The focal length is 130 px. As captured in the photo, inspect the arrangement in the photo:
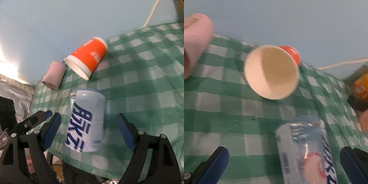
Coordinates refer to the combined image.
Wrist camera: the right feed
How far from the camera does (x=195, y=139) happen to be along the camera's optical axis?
133mm

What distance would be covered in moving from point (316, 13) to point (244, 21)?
163 mm

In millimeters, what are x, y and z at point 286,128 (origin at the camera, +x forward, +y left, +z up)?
(156, -12, -44)

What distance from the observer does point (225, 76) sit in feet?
0.697

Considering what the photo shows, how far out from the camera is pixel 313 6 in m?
0.246

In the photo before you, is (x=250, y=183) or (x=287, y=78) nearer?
(x=250, y=183)

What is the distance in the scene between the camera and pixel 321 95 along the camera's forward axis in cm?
33.9

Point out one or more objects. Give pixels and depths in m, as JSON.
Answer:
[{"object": "orange paper cup", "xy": [272, 72], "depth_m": 0.244}]

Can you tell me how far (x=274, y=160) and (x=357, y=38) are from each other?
1.295ft

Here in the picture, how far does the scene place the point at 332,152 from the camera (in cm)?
23.8

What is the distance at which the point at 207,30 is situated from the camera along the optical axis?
17.1 cm

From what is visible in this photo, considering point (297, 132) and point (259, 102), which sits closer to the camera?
point (297, 132)

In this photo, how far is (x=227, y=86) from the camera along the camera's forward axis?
0.669 ft

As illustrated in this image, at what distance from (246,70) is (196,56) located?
87 millimetres

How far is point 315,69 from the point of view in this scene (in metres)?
0.409

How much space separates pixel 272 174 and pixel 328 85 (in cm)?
31.9

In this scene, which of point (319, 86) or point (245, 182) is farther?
point (319, 86)

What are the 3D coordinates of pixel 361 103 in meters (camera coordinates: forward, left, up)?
(0.415, -0.315, -0.033)
